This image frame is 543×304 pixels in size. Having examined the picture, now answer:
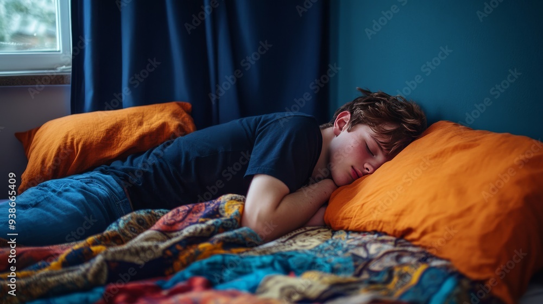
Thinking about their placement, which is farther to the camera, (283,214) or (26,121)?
(26,121)

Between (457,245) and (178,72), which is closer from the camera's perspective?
(457,245)

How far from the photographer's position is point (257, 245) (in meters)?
1.01

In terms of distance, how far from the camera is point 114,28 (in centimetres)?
186

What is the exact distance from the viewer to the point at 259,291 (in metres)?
0.72

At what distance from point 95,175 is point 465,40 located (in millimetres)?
1219

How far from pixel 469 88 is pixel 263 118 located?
63cm

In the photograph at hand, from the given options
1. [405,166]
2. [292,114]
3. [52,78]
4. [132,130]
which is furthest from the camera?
[52,78]

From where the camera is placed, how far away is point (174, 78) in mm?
1943

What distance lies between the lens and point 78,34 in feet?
5.96

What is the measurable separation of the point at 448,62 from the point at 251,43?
96 cm

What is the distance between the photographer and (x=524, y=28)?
39.6 inches

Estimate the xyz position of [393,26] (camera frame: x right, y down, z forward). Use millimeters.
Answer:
(453, -465, 1498)

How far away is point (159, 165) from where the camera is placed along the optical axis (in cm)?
135

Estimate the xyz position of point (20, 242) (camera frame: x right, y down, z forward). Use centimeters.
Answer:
(-64, 23, 103)

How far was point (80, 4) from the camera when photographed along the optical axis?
1809 millimetres

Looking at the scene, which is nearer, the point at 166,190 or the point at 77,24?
the point at 166,190

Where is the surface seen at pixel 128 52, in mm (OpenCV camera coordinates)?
(-644, -446, 1815)

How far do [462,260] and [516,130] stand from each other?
462mm

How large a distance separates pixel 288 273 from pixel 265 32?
4.49ft

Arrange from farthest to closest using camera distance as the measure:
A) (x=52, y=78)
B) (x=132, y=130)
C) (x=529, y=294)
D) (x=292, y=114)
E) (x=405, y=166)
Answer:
(x=52, y=78) > (x=132, y=130) > (x=292, y=114) > (x=405, y=166) > (x=529, y=294)

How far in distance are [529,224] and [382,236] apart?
0.30m

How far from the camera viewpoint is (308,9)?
1.90 m
